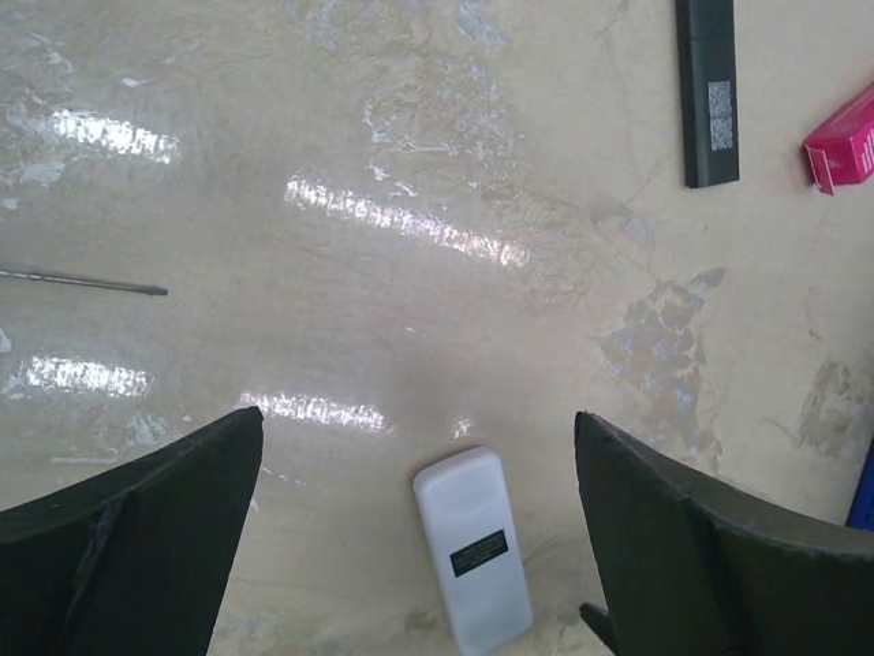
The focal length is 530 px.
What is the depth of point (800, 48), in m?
0.370
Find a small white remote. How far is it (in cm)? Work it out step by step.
Location: (462, 498)
Opposite edges: (435, 563), (516, 541)
Span in the image = √((516 - 435)² + (563 - 541)²) = 84 px
Physical span ≈ 5.3 cm
Depth = focal length · physical span / span in the image = 530 · 5.3 / 84 = 33.4 cm
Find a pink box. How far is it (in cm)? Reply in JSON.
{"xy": [839, 146], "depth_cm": 36.6}
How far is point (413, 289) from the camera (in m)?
0.292
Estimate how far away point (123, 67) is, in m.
0.225
